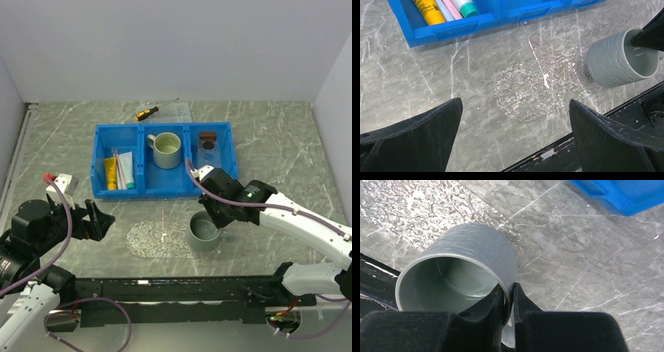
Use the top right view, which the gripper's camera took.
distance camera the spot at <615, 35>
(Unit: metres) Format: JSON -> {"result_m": 0.324}
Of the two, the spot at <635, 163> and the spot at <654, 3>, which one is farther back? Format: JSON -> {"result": "spot at <654, 3>"}
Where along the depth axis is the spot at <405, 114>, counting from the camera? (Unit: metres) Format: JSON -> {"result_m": 0.308}
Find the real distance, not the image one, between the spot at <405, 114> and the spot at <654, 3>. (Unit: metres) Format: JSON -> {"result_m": 0.748}
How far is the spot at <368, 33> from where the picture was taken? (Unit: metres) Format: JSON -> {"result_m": 0.314}
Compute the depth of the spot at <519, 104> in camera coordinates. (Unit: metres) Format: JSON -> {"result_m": 0.368}
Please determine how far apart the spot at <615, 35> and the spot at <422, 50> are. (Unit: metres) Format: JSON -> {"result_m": 0.341}
